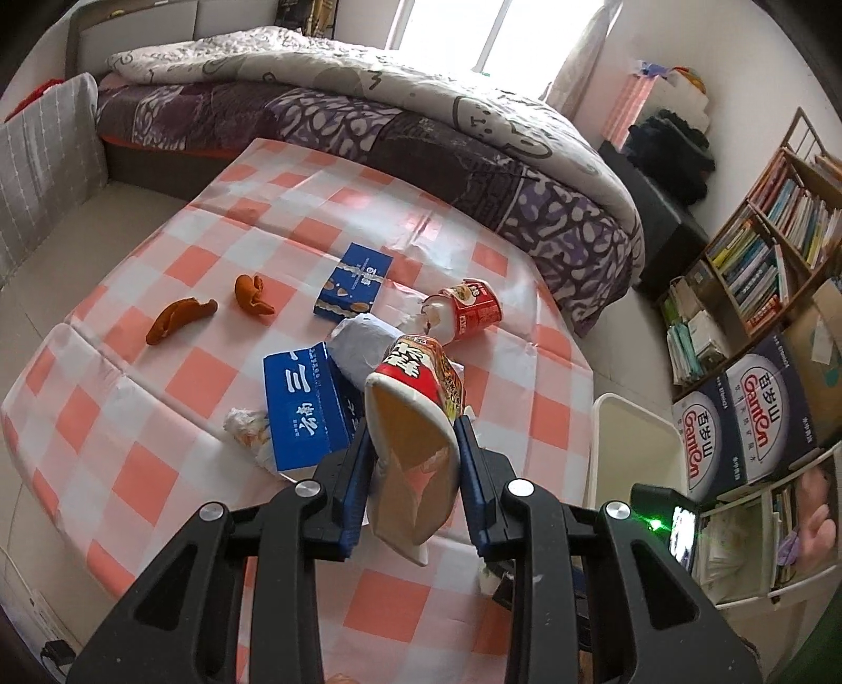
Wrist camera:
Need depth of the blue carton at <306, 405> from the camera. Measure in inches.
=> The blue carton at <306, 405> sits about 9.2 in away.
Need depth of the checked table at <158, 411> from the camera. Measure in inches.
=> The checked table at <158, 411> sits about 8.9 in away.
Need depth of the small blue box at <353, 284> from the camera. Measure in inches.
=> The small blue box at <353, 284> sits about 13.5 in away.
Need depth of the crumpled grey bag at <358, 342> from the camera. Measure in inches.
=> The crumpled grey bag at <358, 342> sits about 9.8 in away.
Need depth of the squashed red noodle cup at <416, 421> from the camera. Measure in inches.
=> The squashed red noodle cup at <416, 421> sits about 3.5 in away.
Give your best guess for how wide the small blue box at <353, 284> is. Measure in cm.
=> It's about 5.6 cm across.
